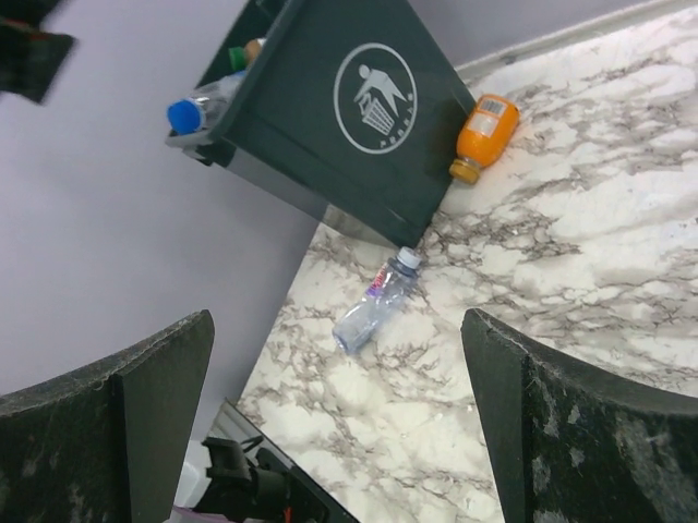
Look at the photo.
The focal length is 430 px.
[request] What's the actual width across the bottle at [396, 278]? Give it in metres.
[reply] ~0.049 m
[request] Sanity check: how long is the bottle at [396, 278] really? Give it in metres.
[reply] ~0.174 m
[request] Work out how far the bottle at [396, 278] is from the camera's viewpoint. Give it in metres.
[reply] ~0.623 m
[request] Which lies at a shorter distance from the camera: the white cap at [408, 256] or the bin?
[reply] the bin
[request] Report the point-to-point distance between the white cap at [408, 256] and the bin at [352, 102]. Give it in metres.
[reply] ~0.218 m
